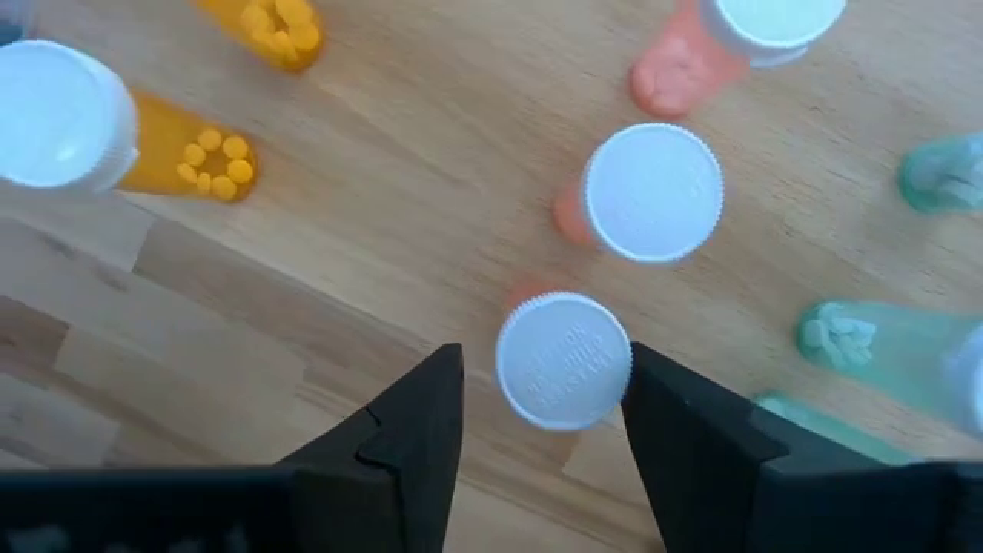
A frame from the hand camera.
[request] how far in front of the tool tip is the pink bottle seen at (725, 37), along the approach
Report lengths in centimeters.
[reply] I'd say 0.7cm.
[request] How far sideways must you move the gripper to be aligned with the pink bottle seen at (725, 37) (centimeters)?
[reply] Roughly 3.1cm right for the pink bottle seen at (725, 37).
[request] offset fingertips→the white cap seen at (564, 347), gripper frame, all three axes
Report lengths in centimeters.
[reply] The move is 0.1cm right, 1.2cm up and 1.5cm back.
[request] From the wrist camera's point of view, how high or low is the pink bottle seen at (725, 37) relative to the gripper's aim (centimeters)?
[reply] Move 6.5cm up.
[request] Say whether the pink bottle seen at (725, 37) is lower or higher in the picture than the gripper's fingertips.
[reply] The pink bottle seen at (725, 37) is higher in the picture.
